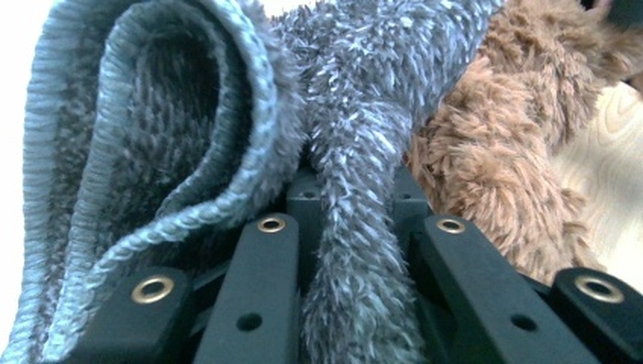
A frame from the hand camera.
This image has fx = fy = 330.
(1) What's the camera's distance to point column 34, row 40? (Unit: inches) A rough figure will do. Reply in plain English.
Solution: The depth of point column 34, row 40 is 10 inches.
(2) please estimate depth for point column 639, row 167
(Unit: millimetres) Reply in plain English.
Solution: The camera sees point column 639, row 167 at a depth of 280 millimetres.
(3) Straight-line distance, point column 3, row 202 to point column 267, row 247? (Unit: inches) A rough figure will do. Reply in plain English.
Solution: The distance of point column 3, row 202 from point column 267, row 247 is about 8 inches.
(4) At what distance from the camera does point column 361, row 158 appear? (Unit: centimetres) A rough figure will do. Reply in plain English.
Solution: Looking through the camera, point column 361, row 158 is about 9 centimetres away.
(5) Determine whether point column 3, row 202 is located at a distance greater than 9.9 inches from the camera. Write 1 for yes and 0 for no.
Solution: 0
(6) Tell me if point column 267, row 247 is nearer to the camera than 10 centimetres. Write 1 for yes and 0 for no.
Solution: 1
